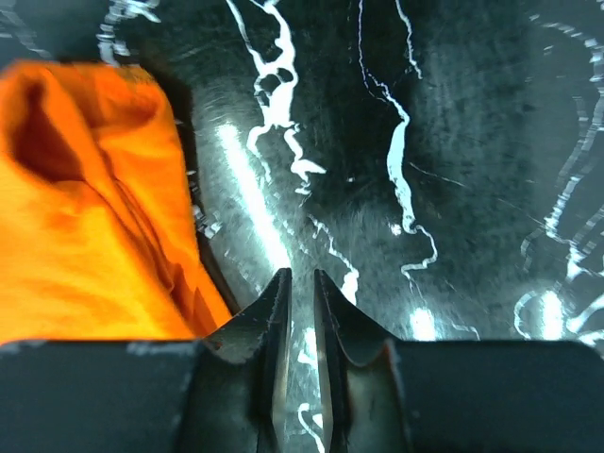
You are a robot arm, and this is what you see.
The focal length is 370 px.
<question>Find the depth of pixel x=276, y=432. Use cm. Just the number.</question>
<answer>8.2</answer>
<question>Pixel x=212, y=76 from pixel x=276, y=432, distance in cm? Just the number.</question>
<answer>12.0</answer>
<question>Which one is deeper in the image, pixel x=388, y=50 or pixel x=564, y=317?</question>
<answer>pixel x=564, y=317</answer>
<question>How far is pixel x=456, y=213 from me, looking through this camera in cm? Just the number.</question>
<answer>15.5</answer>
